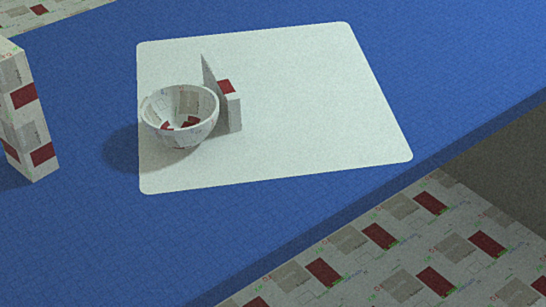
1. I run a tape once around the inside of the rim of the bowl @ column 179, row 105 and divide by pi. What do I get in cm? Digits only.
7.7
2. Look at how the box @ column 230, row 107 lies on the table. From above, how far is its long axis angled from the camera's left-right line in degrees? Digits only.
69
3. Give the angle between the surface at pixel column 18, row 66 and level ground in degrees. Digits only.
90
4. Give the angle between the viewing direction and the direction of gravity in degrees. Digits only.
49
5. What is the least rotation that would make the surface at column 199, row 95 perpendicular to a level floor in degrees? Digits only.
14
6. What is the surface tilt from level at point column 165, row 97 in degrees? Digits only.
76
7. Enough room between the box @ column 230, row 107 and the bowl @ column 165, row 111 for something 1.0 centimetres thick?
no
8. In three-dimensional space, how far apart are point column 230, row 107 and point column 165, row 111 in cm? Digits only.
7.8
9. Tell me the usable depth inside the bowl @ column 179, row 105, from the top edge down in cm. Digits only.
3.8
